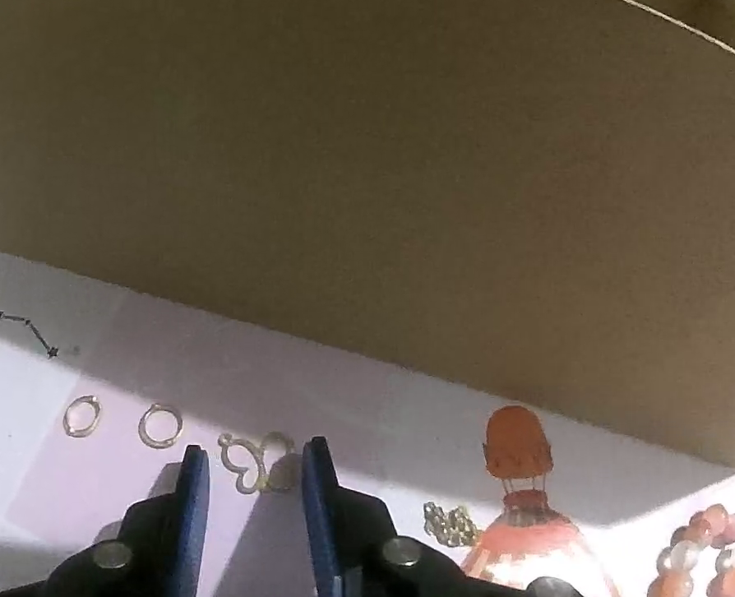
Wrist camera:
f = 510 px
> The spot at pixel <11, 211> — depth? A rough figure will do.
13 cm
> Determine the distance from the spot at pixel <11, 211> to the spot at pixel <154, 117>. A rough figure will do.
8 cm
> How far is it from the spot at pixel <339, 462> over to the spot at pixel <14, 228>? A rough figure will do.
13 cm
